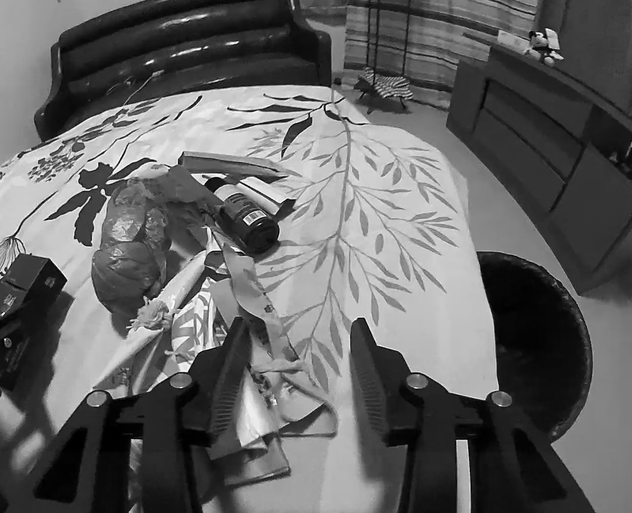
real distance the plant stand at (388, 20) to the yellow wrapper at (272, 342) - 217.4 centimeters.
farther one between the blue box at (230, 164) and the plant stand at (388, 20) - The plant stand.
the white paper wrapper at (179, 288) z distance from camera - 13.7 centimeters.
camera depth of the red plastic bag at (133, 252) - 12.8 centimeters.
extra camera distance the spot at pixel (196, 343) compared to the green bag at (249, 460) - 2.3 centimeters.
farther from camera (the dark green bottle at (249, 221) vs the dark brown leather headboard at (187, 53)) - The dark brown leather headboard.
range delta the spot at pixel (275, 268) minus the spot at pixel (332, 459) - 6.7 centimeters.
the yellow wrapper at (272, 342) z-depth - 11.9 centimeters.
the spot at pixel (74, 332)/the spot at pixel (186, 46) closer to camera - The spot at pixel (74, 332).
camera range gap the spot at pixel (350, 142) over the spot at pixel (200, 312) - 14.8 centimeters.
